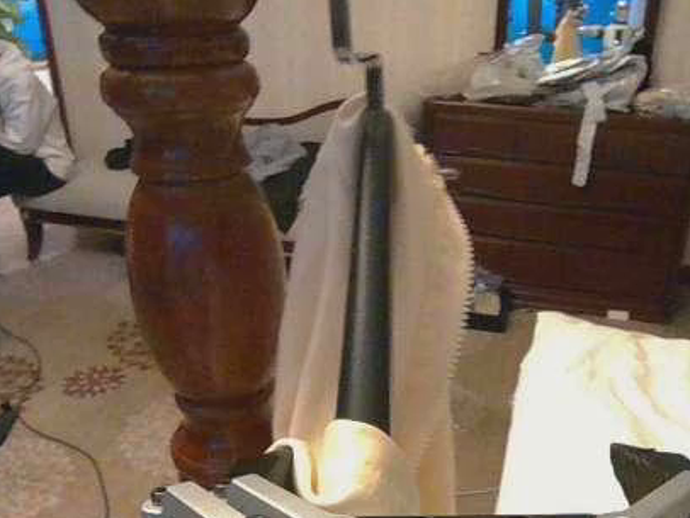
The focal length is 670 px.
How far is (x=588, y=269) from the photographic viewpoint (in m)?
2.889

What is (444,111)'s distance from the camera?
9.361 feet

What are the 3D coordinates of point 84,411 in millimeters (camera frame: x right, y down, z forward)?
(-869, 517, 2323)

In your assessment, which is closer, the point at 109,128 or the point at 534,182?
the point at 534,182

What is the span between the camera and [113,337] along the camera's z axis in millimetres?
2801

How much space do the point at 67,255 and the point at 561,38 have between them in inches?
104.65

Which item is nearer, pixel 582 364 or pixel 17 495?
pixel 582 364

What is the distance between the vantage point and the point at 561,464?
107.0cm

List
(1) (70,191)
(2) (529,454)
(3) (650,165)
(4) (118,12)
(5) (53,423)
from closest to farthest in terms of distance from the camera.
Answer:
1. (4) (118,12)
2. (2) (529,454)
3. (5) (53,423)
4. (3) (650,165)
5. (1) (70,191)

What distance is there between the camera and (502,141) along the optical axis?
9.245 ft

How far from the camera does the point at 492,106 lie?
2791 mm

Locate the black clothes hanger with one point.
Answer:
(366, 264)

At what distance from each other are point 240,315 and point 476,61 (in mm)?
2704

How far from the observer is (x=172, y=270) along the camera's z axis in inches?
13.35

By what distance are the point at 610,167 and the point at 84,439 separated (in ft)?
7.264

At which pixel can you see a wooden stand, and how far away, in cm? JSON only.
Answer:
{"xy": [191, 177], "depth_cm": 33.0}

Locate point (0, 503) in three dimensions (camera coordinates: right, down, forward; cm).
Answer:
(-94.8, 68.1, 192.0)

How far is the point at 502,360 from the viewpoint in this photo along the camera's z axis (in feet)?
8.480

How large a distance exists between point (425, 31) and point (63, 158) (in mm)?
1819
